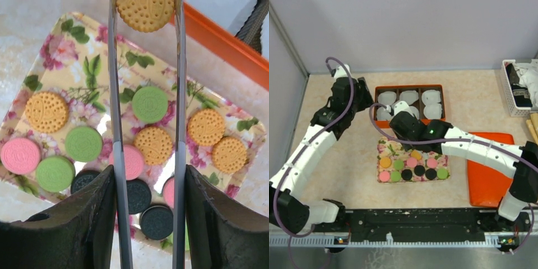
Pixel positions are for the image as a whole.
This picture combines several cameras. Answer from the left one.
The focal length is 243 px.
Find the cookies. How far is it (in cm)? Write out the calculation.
Location: (84, 143)
Edge pixels: (64, 142), (102, 145)
Apparent span = √((102 − 64)² + (145 − 142)²) = 38 px
Physical span ≈ 4.5 cm
Distance from the camera = focal length × physical span / apparent span = 243 × 4.5 / 38 = 28.8 cm
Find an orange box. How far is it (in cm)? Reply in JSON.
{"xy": [234, 50], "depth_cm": 27.5}
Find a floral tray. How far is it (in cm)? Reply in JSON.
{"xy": [84, 39], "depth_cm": 28.7}
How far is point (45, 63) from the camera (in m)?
0.280
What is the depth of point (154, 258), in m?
0.335
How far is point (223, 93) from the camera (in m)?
0.324
